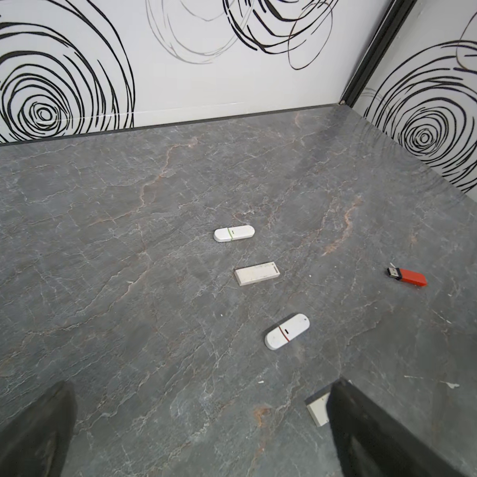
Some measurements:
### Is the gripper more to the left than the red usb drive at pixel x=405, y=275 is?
yep

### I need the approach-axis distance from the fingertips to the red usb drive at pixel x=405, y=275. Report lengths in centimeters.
25.0 cm.

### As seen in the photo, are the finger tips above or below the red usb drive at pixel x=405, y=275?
Below.

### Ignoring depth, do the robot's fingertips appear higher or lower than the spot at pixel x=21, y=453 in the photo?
Higher.

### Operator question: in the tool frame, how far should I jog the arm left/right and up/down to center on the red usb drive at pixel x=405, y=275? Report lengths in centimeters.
Right 28.8 cm, down 12.1 cm.

